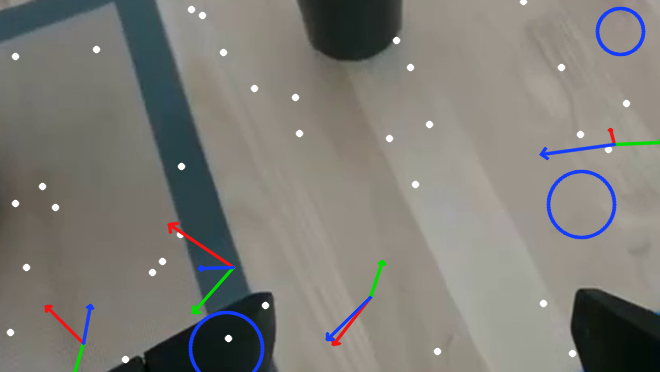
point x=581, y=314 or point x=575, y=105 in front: point x=581, y=314
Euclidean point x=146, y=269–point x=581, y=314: 242 mm
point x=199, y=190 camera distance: 303 mm
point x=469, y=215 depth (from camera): 277 mm
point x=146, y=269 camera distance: 288 mm
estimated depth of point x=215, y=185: 303 mm
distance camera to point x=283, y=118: 315 mm
